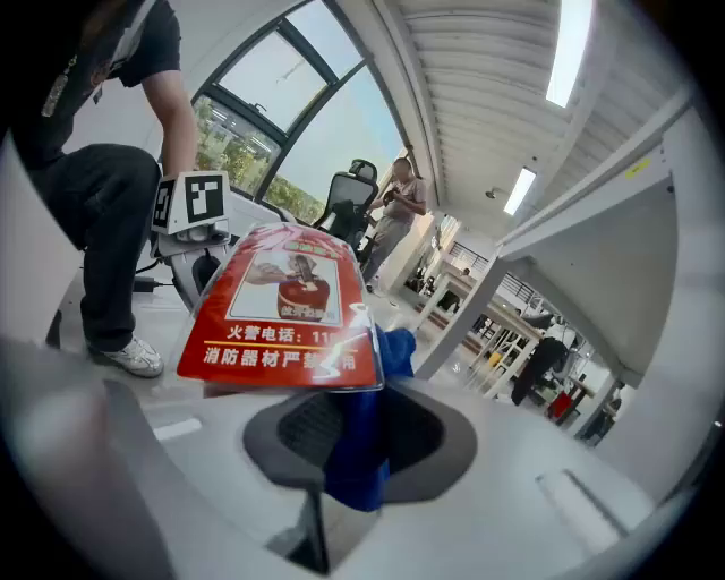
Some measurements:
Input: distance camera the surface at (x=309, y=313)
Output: 0.1 m
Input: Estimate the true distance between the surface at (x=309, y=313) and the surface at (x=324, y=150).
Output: 2.5 m
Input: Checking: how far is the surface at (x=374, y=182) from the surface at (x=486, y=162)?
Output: 2.4 m
